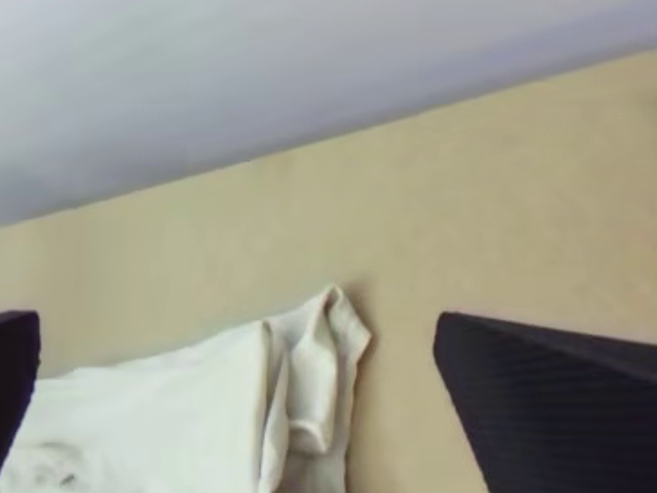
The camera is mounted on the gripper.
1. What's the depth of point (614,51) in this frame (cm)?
Point (614,51) appears at a camera distance of 47.9 centimetres.
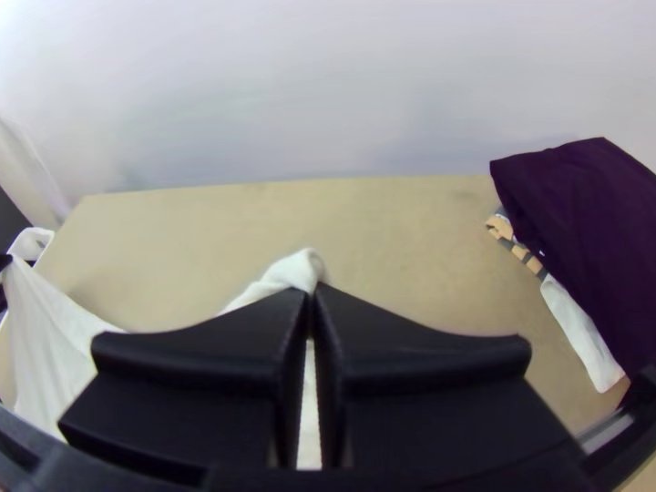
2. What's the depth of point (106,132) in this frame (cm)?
Point (106,132) appears at a camera distance of 56.8 centimetres.
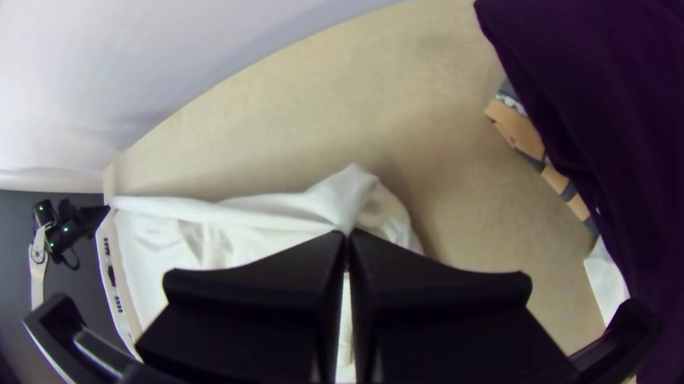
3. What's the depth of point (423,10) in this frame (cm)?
Point (423,10) appears at a camera distance of 13.7 centimetres.
